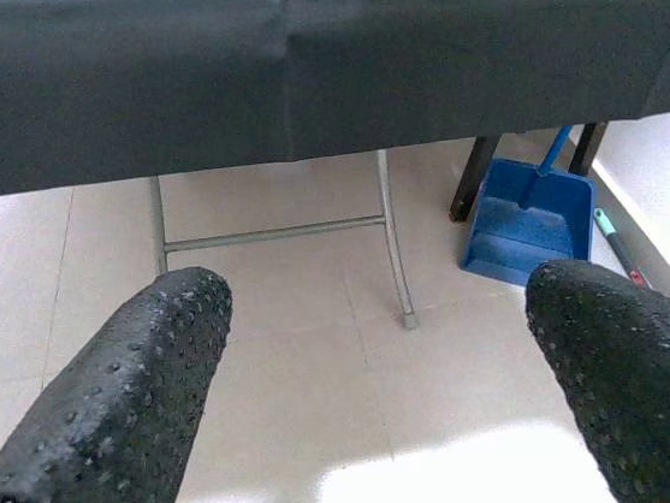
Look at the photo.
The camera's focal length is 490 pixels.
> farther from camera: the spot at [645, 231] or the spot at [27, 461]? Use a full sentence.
Of the spot at [645, 231] and the spot at [27, 461], the one sitting further away is the spot at [645, 231].
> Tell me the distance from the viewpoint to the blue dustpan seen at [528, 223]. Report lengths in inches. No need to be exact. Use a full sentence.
The blue dustpan seen at [528, 223] appears at a camera distance of 39 inches.
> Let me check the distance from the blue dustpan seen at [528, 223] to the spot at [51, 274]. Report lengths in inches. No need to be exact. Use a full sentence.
A string stretched from the blue dustpan seen at [528, 223] to the spot at [51, 274] would measure 37 inches.
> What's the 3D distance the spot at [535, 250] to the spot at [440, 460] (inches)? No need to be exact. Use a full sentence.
The vector from the spot at [535, 250] to the spot at [440, 460] has a length of 17 inches.
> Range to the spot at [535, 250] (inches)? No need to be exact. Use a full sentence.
In this image, the depth of the spot at [535, 250] is roughly 37 inches.
